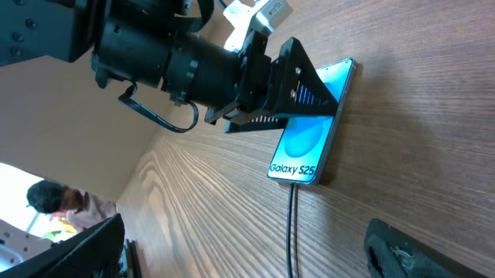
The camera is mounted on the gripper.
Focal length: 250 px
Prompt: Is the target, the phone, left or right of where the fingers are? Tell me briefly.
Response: That's right.

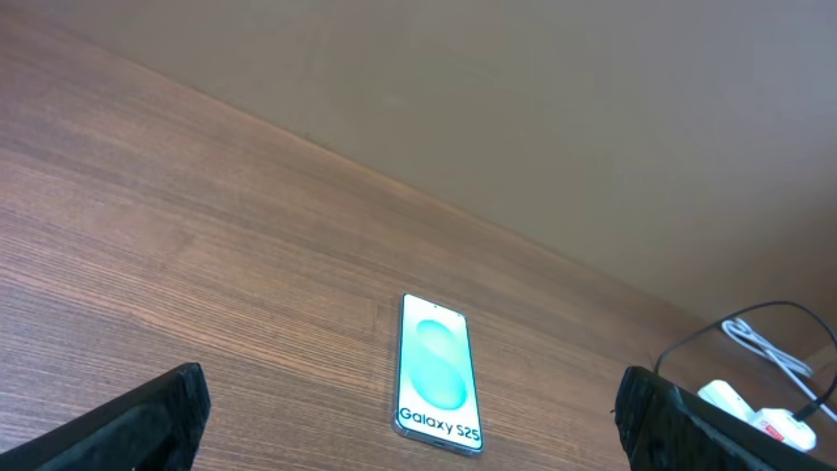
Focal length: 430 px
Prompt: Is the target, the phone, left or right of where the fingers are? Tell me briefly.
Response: That's right.

